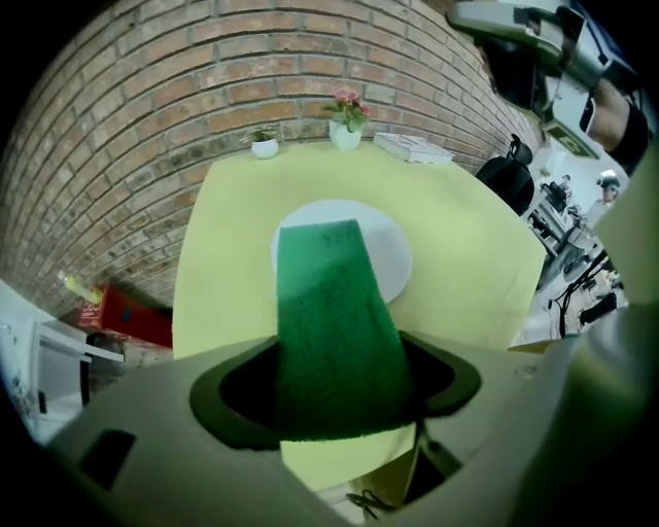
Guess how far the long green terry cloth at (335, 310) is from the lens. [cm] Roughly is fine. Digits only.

10

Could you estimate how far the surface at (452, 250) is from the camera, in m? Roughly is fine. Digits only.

0.19

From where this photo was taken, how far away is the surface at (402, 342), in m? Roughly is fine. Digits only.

0.09

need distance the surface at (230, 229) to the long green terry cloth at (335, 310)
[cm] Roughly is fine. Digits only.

18

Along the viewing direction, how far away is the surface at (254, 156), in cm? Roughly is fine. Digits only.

32

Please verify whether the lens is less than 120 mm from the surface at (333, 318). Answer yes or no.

yes

